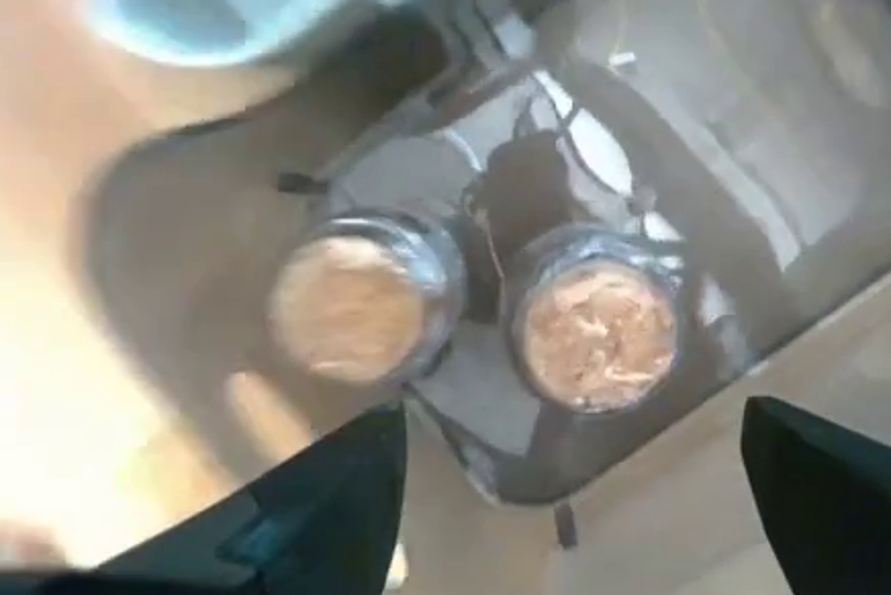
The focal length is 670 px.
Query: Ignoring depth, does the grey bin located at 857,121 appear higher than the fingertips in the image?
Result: yes
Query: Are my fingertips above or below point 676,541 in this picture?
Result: above
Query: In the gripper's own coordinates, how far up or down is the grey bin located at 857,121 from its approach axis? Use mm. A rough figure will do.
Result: up: 43
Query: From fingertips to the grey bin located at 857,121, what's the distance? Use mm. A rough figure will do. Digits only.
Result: 138
